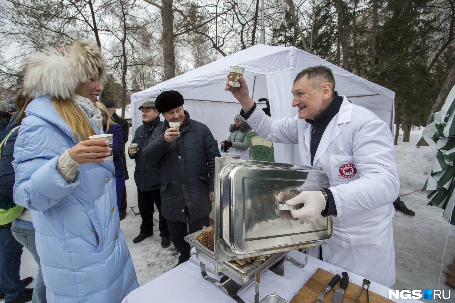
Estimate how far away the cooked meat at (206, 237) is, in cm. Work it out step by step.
Edge pixels: (211, 226), (211, 250)
True size ≈ 15.7 cm
Size in pixels = 250 - 226 = 24 px
Focal length ≈ 210 px
Depth = focal length * true size / size in pixels = 210 * 15.7 / 24 = 137.4 cm
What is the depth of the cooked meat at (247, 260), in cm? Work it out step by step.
Edge pixels: (231, 262), (270, 255)
True size ≈ 21.6 cm
Size in pixels = sqrt((270 - 231)^2 + (262 - 255)^2) = 40 px
Depth = focal length * true size / size in pixels = 210 * 21.6 / 40 = 113.4 cm
